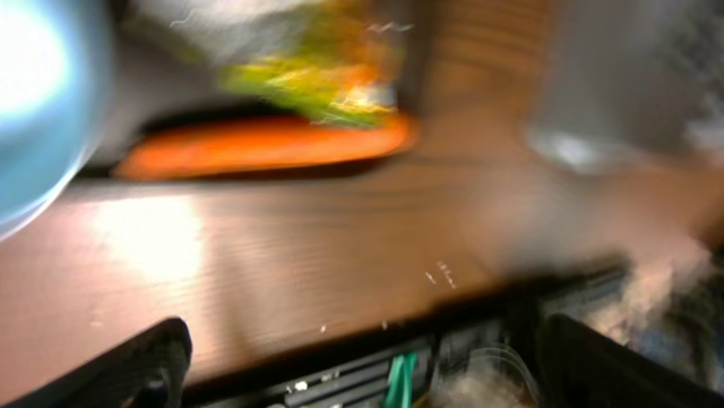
Prompt: How far back from the lens is the surface at <394, 187> in inches? Tell me briefly.
Response: Estimated at 9.5 in.

Prompt: Between the surface at <35, 252> and the surface at <462, 34>, how far is it in inches? Tell me briefly.
Response: Estimated: 9.7 in.

Prompt: Distance, the surface at <567, 210> to the surface at <569, 358> in inches? Tell me briefly.
Response: Approximately 11.6 in.

